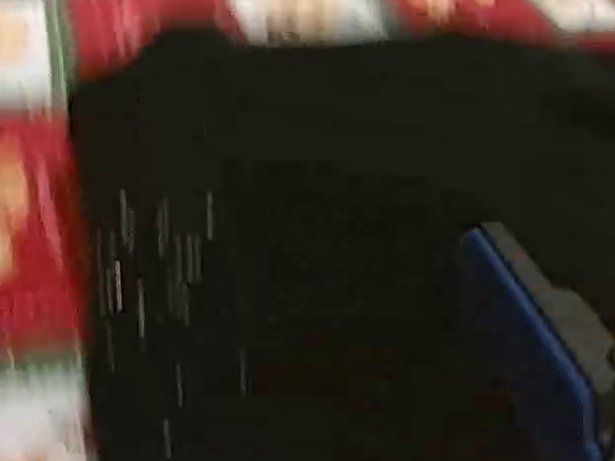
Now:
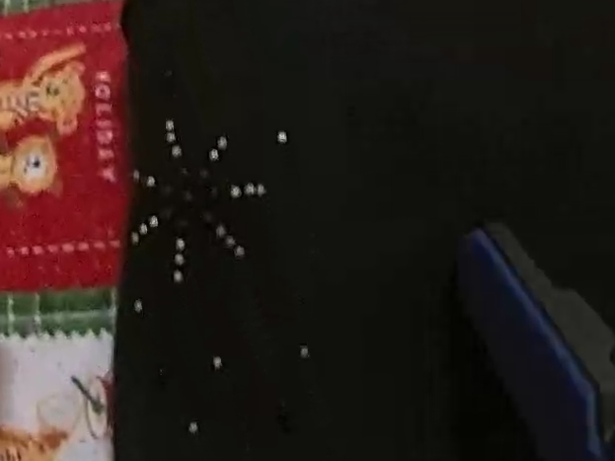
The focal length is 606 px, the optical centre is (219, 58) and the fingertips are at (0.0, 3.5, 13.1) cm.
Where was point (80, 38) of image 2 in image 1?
[17, 142]
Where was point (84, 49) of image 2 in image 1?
[22, 152]
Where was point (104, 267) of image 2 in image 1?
[65, 328]
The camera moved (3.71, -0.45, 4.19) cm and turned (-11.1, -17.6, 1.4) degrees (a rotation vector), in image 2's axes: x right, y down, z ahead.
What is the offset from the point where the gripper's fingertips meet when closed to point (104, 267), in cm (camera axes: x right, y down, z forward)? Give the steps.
Match in image 1: (65, 328)
Lens distortion: large, but it mostly cancels out here
With the camera's turn undone = (65, 328) rotated by (11.1, 17.6, -1.4) degrees = (263, 192)
Disparity in x = 263 − 104 = 159 px
Pixels from centre = 263 − 219 = 44 px
Depth = (focal length × move right − pixels from centre × move ahead) ÷ disparity = (606 × 3.71 − 44 × 4.19) ÷ 159 = (2248.26 − 184.36) ÷ 159 = 2063.9 ÷ 159 = 13.0 cm
Right of the camera ≈ -2.6 cm
Down from the camera ≈ 4.7 cm
From the fingertips = (right, down, depth) − fingertips = (-2.6, 4.7, 13.0) − (0.0, 3.5, 13.1) = (-2.6, 1.2, -0.1) cm
Between the fingers? maybe
